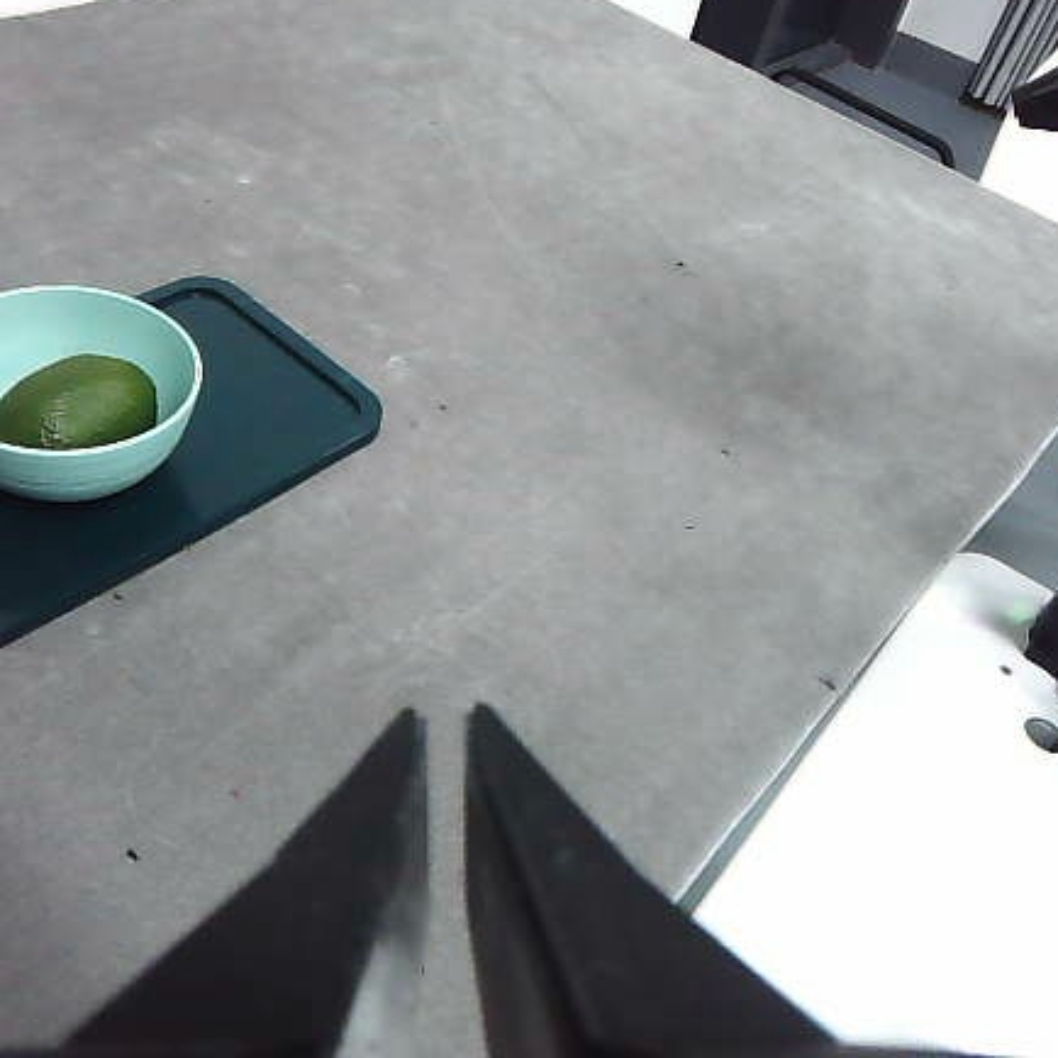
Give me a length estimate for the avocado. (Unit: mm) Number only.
69

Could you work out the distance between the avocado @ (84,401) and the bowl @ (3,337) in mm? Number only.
62

